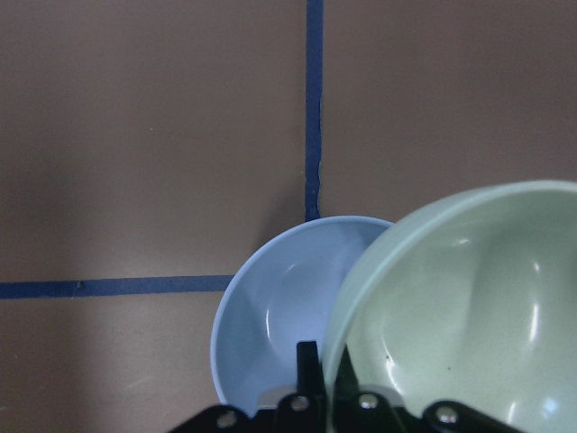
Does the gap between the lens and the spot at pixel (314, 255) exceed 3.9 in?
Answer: Yes.
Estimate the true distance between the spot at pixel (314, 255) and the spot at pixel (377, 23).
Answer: 5.7 in.
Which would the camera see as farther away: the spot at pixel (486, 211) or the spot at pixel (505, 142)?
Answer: The spot at pixel (505, 142).
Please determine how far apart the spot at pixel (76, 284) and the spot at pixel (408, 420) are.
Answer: 8.4 in.
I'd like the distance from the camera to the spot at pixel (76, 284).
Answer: 9.8 in.
